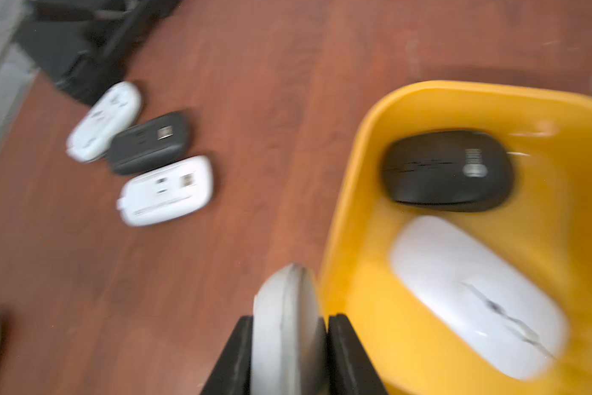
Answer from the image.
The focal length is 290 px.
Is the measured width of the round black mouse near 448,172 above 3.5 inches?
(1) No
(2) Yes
(1)

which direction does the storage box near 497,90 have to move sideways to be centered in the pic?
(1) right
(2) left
(2)

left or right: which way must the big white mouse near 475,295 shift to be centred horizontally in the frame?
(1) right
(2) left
(2)

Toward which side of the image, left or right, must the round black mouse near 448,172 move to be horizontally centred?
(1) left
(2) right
(1)

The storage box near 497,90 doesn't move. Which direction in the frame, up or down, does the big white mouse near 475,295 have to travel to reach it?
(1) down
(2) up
(2)

